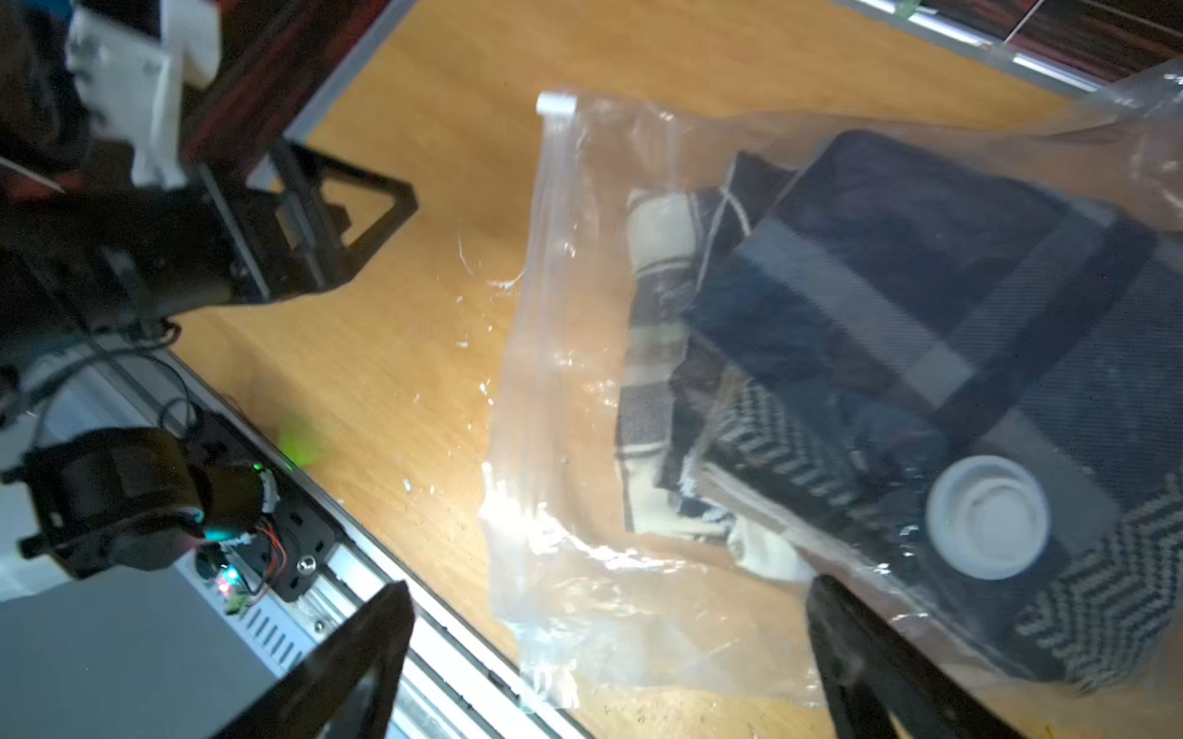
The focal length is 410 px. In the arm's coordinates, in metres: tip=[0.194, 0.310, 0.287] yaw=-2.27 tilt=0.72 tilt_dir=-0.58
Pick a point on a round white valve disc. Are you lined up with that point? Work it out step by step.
Round white valve disc: at (988, 524)
Going straight down, the gripper lands at: (629, 515)
Offset right in the picture ≈ 0.177 m
Offset up in the picture ≈ 0.009 m, ignoring height (the point only appears below the landing spot because of the viewpoint)
Picture right, in the arm's axes = (cos(yaw), sin(yaw)) = (cos(-2.27), sin(-2.27)) = (-0.644, -0.765)
Picture up, in the arm's axes = (-sin(yaw), cos(yaw)) = (0.765, -0.644)
Move = offset right * picture right + offset up * picture up = 0.177 * (-0.644, -0.765) + 0.009 * (0.765, -0.644) = (-0.107, -0.141) m
Target = tip + move = (0.194, 0.310) + (-0.107, -0.141) = (0.087, 0.169) m
Distance to move = sqrt((-0.107)^2 + (-0.141)^2) = 0.177 m
Lined up (within 0.02 m)? 0.177 >= 0.02, so no
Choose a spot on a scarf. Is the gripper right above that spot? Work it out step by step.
Scarf: at (896, 269)
Going straight down, the gripper lands at: (629, 515)
Offset right in the picture ≈ 0.160 m
Offset up in the picture ≈ 0.140 m
Picture right, in the arm's axes = (cos(yaw), sin(yaw)) = (cos(-2.27), sin(-2.27)) = (-0.644, -0.765)
Picture up, in the arm's axes = (-sin(yaw), cos(yaw)) = (0.765, -0.644)
Move = offset right * picture right + offset up * picture up = 0.160 * (-0.644, -0.765) + 0.140 * (0.765, -0.644) = (0.004, -0.213) m
Target = tip + move = (0.194, 0.310) + (0.004, -0.213) = (0.198, 0.097) m
Distance to move = sqrt(0.004^2 + (-0.213)^2) = 0.213 m
Lined up (within 0.02 m)? 0.213 >= 0.02, so no
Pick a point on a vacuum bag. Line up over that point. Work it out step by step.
Vacuum bag: at (564, 358)
Going straight down, the gripper lands at: (629, 515)
Offset right in the picture ≈ -0.063 m
Offset up in the picture ≈ 0.134 m
Picture right, in the arm's axes = (cos(yaw), sin(yaw)) = (cos(-2.27), sin(-2.27)) = (-0.644, -0.765)
Picture up, in the arm's axes = (-sin(yaw), cos(yaw)) = (0.765, -0.644)
Move = offset right * picture right + offset up * picture up = -0.063 * (-0.644, -0.765) + 0.134 * (0.765, -0.644) = (0.143, -0.038) m
Target = tip + move = (0.194, 0.310) + (0.143, -0.038) = (0.337, 0.272) m
Distance to move = sqrt(0.143^2 + (-0.038)^2) = 0.148 m
Already lined up (within 0.02 m)? 0.148 >= 0.02, so no
